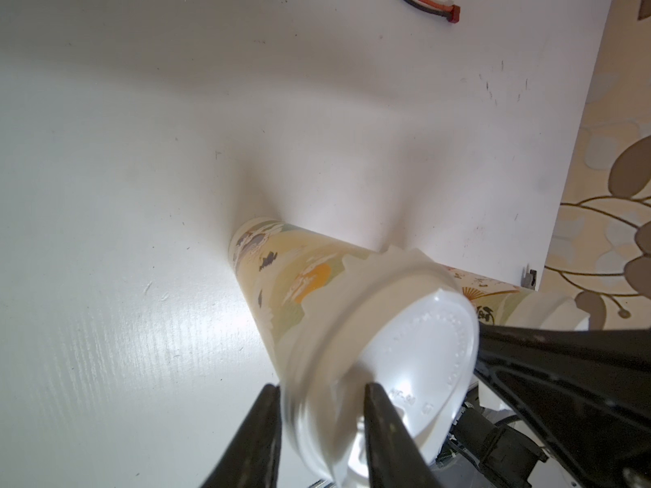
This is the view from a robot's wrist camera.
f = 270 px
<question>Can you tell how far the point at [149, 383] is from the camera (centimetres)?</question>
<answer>22.4 centimetres</answer>
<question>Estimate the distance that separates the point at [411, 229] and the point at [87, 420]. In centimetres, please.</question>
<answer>35.1 centimetres</answer>
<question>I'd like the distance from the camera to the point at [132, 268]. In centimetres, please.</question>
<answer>19.8 centimetres</answer>
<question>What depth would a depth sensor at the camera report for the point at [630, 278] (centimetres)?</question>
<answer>53.6 centimetres</answer>
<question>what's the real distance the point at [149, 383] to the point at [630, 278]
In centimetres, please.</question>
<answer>80.6 centimetres</answer>
